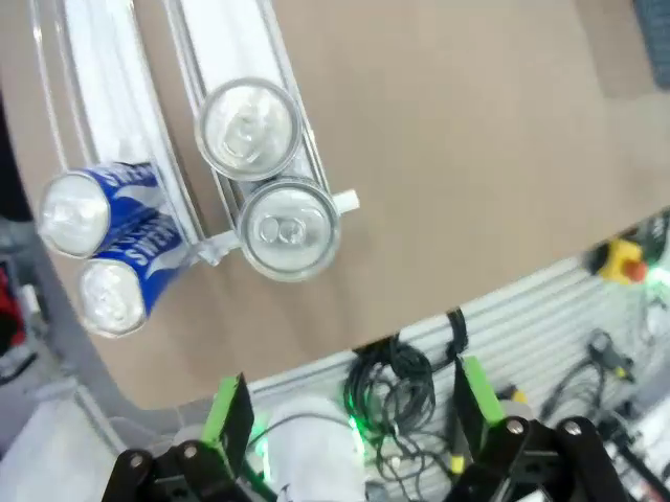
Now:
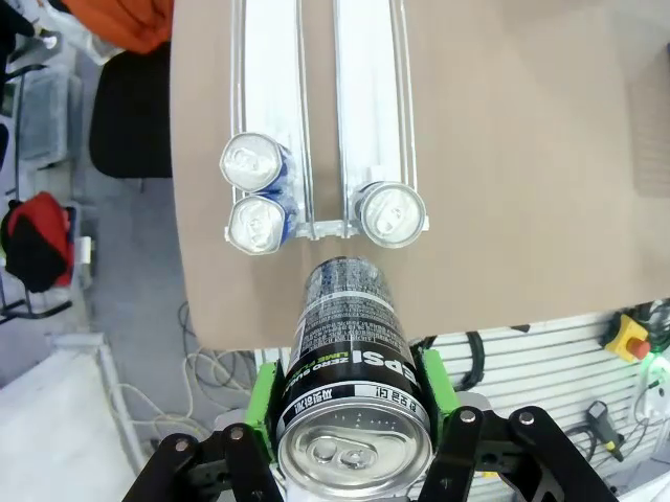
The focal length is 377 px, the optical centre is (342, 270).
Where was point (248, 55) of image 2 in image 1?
[80, 56]
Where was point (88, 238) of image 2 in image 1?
[29, 286]
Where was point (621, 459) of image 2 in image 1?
[634, 380]
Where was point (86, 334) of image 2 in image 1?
[60, 380]
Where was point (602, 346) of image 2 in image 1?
[593, 273]
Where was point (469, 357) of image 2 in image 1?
[447, 325]
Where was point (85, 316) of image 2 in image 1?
[53, 362]
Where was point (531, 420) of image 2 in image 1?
on the gripper
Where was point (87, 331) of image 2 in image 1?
[60, 376]
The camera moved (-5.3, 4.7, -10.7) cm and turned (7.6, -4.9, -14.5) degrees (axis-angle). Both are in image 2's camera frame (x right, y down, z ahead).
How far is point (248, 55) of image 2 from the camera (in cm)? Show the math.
Match in image 1: (80, 56)
Lens distortion: too large to triangulate
Depth by eye: about 40.2 cm
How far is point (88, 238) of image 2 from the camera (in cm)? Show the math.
Match in image 1: (29, 286)
Lens distortion: too large to triangulate
Depth by eye: about 123.2 cm
